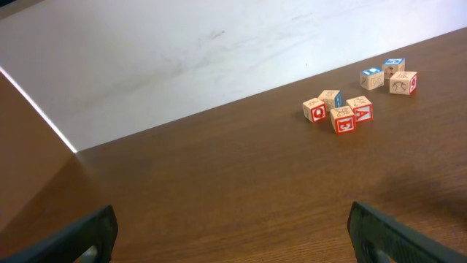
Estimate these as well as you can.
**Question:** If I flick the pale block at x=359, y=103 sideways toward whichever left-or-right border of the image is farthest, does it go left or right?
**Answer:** left

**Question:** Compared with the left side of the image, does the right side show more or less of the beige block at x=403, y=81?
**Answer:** more

